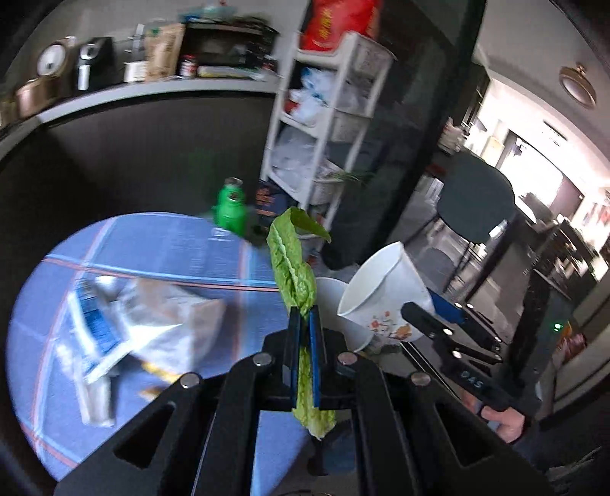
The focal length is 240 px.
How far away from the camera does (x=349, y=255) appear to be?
3.655ft

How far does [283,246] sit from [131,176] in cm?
109.3

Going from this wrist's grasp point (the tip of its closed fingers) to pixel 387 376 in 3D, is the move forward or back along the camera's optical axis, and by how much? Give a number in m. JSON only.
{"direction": "back", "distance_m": 0.061}

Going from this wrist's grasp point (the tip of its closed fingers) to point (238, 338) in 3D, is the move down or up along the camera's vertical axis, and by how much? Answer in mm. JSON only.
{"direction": "down", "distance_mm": 77}

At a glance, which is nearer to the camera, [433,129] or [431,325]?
[431,325]

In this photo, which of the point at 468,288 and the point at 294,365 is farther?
the point at 468,288

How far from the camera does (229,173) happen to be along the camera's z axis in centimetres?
114.9

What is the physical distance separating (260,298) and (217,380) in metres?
0.28

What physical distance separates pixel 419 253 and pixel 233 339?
184.4cm

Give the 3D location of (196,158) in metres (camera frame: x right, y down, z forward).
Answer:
(-0.525, -0.460, 0.973)

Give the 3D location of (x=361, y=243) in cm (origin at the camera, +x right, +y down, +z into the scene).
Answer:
(25.0, -4.7, 103.7)

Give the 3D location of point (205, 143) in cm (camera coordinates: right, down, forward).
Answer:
(-47.5, -52.4, 95.1)

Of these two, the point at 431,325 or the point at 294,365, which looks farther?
the point at 431,325

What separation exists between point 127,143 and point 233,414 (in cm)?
111.6

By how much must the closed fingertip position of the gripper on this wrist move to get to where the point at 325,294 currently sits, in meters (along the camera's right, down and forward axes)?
(0.049, 0.064, 0.434)

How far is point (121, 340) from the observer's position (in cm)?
18.7

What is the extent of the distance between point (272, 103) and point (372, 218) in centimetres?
75.8

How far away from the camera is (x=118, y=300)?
22.7cm

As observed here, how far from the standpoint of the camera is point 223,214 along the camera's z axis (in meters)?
0.92

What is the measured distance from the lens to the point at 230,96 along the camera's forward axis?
865 millimetres

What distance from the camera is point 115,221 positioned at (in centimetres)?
36.4

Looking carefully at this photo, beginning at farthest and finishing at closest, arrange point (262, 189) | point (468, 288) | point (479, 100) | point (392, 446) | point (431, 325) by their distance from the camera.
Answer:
point (479, 100) → point (468, 288) → point (262, 189) → point (431, 325) → point (392, 446)

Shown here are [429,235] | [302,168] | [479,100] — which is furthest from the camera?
[479,100]

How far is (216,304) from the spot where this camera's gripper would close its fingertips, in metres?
0.16

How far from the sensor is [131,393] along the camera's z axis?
18.5 cm

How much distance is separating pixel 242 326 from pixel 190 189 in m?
1.01

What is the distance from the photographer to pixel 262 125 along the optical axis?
1067mm
